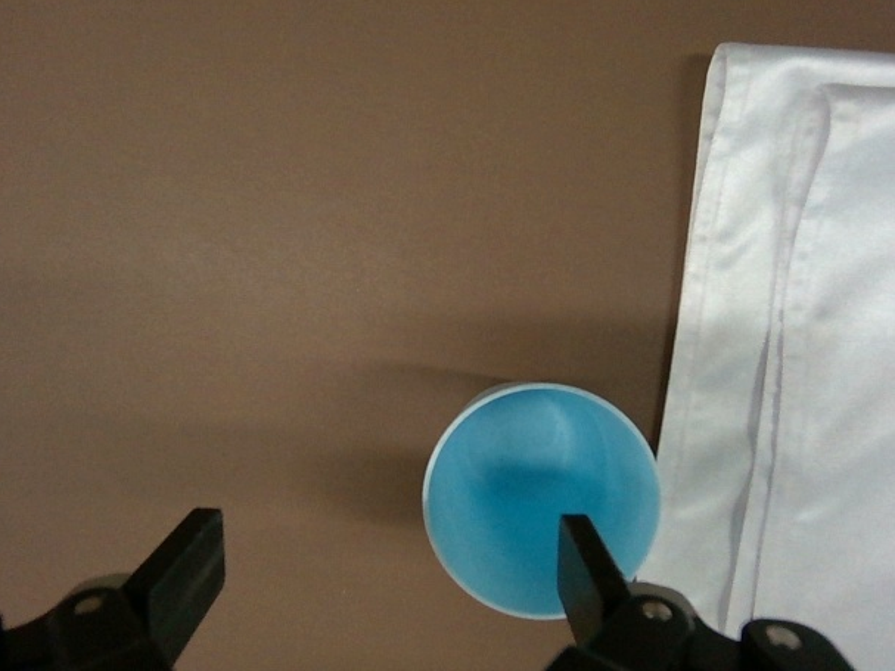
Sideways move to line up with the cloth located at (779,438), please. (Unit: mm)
169 mm to the right
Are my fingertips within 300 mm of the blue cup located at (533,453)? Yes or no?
yes
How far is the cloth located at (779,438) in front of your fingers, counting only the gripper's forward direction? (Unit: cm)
9.2 cm
